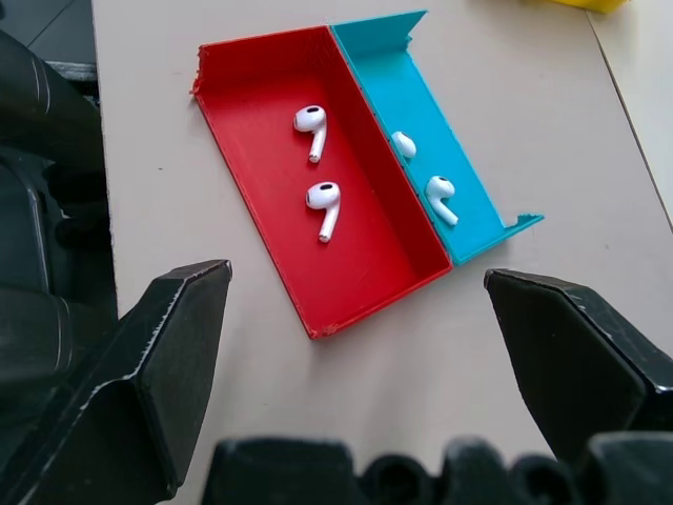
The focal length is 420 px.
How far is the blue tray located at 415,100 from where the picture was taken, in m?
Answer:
0.265 meters.
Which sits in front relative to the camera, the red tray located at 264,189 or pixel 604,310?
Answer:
Pixel 604,310.
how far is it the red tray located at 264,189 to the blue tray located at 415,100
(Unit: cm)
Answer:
12.1 centimeters.
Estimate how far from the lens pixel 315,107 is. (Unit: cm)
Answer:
22.7 centimeters.
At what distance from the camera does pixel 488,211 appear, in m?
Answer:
0.256 meters.
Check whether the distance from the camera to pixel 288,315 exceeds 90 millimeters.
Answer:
Yes.
